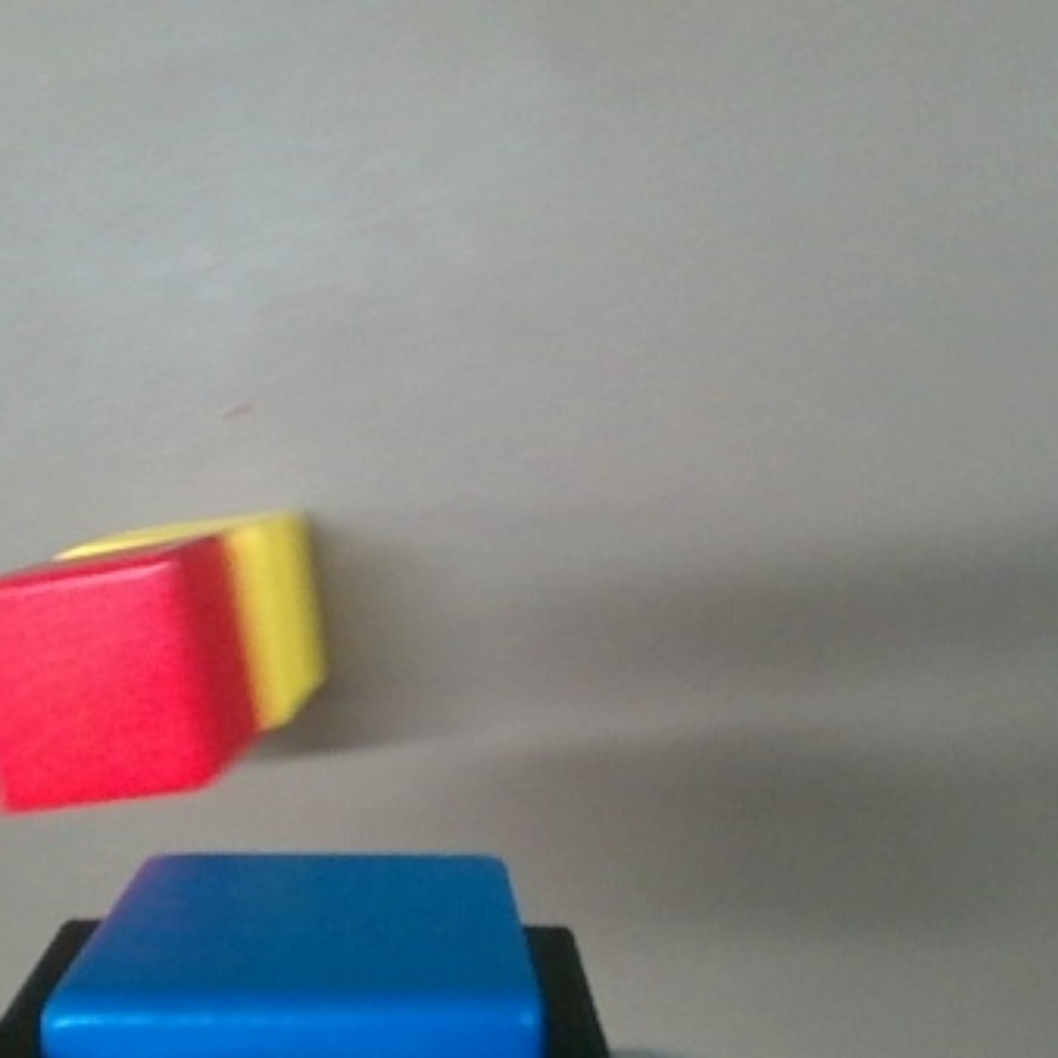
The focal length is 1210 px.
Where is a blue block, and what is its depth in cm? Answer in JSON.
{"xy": [294, 1040], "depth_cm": 12.0}
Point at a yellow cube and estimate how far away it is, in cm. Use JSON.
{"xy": [266, 547], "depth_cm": 31.0}
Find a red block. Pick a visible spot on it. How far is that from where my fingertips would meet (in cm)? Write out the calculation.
Where the fingertips would meet: at (324, 993), depth ≈ 16.4 cm
Red block: at (101, 666), depth ≈ 23.6 cm
Ahead = object depth - fingertip depth = 23.6 - 16.4 = 7.2 cm
Right of the fingertips ≈ -4.8 cm
Down from the fingertips ≈ -3.8 cm
Total distance = sqrt(ahead^2 + right^2 + down^2) = sqrt(7.2^2 + (-4.8)^2 + (-3.8)^2) = 9.5 cm
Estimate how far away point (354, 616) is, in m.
0.336
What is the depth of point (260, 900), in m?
0.145
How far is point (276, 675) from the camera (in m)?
0.297
